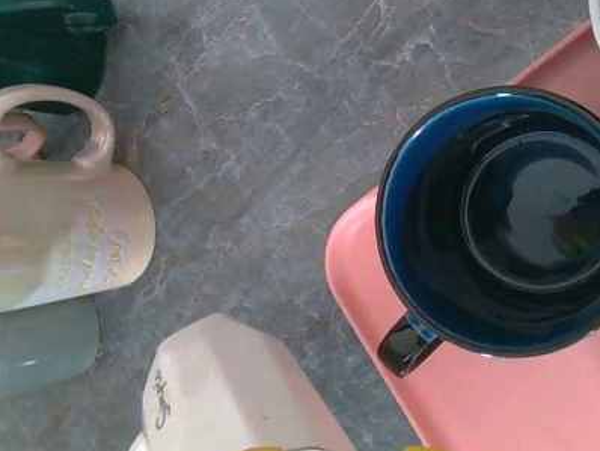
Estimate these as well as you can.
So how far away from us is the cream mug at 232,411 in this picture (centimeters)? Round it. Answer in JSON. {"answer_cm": 22}
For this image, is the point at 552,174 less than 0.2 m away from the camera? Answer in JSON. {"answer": false}
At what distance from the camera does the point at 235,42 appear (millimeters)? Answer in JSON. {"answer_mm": 350}
